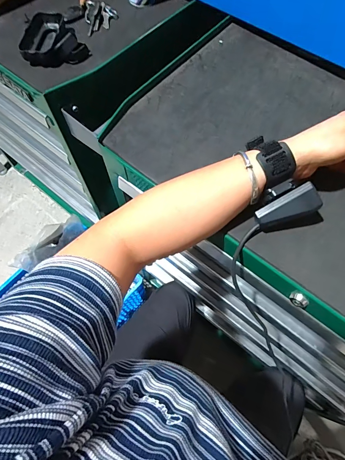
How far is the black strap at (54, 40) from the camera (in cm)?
47.1
